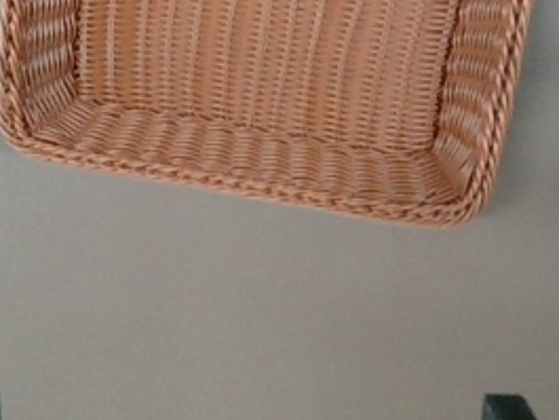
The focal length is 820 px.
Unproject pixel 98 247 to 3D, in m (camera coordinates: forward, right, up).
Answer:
(0.647, -0.141, -0.029)

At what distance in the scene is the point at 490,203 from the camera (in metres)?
0.616

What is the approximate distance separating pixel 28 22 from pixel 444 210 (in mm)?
312

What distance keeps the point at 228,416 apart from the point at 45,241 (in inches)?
8.04

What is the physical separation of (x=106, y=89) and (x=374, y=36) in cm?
20.3

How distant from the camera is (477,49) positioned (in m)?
0.550

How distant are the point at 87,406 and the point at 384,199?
0.310 m

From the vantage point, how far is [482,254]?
628mm

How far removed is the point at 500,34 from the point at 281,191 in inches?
7.06

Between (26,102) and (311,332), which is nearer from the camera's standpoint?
(26,102)

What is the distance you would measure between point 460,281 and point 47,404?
0.350 metres

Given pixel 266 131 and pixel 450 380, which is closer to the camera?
pixel 266 131

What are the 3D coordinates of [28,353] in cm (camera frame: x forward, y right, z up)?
(67.8, -20.3, -11.5)

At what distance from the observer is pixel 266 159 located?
58.2 cm

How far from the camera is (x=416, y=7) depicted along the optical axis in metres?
0.572

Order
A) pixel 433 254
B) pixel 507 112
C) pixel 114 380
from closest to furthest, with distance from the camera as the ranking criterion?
pixel 507 112 < pixel 433 254 < pixel 114 380

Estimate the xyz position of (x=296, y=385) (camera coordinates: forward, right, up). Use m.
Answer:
(0.670, 0.014, -0.139)

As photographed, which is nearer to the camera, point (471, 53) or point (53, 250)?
point (471, 53)

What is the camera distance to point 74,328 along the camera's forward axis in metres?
0.669

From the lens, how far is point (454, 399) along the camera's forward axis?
2.182 ft

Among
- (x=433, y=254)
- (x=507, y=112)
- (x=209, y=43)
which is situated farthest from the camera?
(x=433, y=254)

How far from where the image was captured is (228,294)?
65.2cm

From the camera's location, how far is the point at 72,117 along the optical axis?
596mm
